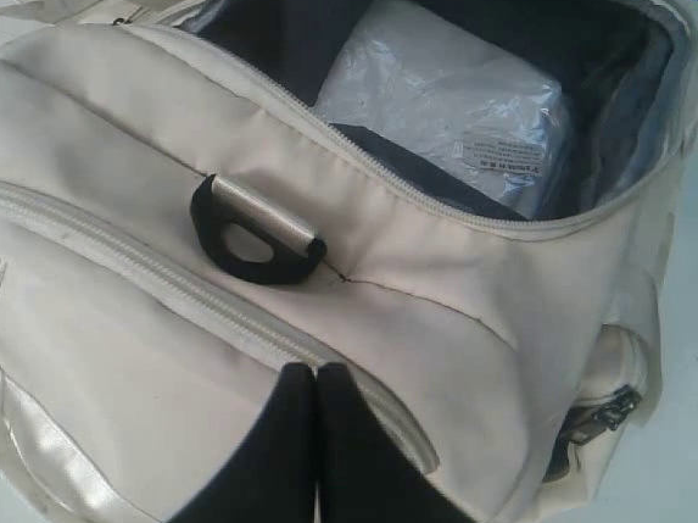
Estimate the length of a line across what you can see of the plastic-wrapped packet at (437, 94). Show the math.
Actual size ~ 17.0 cm
Opposite edges: (343, 49), (562, 155)
Size in pixels = sqrt((562 - 343)**2 + (155 - 49)**2) = 243 px
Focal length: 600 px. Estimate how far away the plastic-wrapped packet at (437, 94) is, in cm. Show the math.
Distance = focal length * actual size / size in pixels = 600 * 17.0 / 243 = 42.0 cm
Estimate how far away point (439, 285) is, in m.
0.196
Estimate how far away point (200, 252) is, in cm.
18.8
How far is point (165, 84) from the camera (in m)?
0.207
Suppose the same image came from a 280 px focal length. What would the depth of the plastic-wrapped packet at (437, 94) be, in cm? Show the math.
Distance = focal length * actual size / size in pixels = 280 * 17.0 / 243 = 19.6 cm
